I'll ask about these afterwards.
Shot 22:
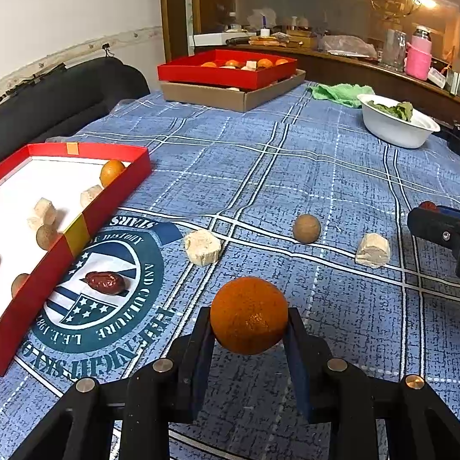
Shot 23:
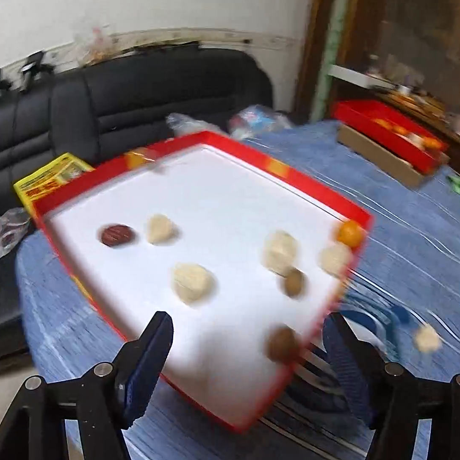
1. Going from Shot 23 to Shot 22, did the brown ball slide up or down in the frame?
up
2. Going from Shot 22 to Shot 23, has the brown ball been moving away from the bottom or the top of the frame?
the top
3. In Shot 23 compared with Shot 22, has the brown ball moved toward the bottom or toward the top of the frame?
toward the bottom
